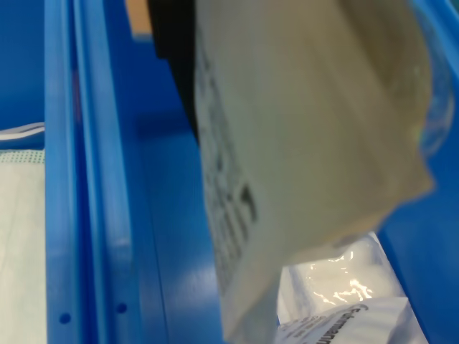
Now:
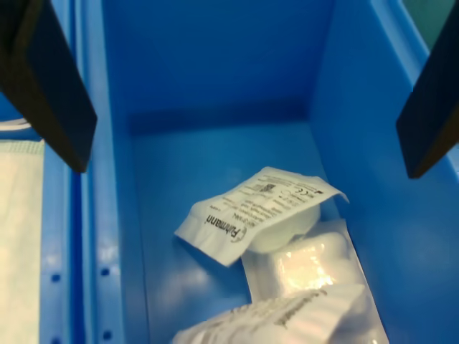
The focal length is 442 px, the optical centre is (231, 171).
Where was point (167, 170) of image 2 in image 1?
[179, 174]
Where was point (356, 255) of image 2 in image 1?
[387, 259]
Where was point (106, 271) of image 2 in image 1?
[123, 306]
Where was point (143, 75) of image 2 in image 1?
[150, 74]
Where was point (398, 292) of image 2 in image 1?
[440, 301]
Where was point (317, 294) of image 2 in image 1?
[358, 310]
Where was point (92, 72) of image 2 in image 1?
[97, 74]
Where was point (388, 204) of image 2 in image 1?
[427, 206]
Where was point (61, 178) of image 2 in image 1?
[67, 197]
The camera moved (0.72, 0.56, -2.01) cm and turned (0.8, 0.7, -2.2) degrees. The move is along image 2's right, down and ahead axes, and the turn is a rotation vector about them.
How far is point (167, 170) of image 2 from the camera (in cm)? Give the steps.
In image 1: (179, 174)
Lens distortion: small
Corrected for the turn = (179, 174) rotated by (-0.8, -0.7, 2.2) degrees = (173, 178)
Shift in y = 178 - 170 = 8 px, too small to triangulate
Depth by eye ~ 30.0 cm
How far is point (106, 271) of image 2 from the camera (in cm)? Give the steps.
In image 1: (123, 306)
Lens distortion: small
Corrected for the turn = (123, 306) rotated by (-0.8, -0.7, 2.2) degrees = (112, 309)
Shift in y = 309 - 271 = 38 px
Pixels from centre = 309 - 171 = 138 px
Depth = (focal length * move down - pixels from centre * move ahead) / shift = (442 * 0.56 - 138 * (-2.01)) / 38 = (247.52 - (-277.38)) / 38 = 524.9 / 38 = 13.8 cm
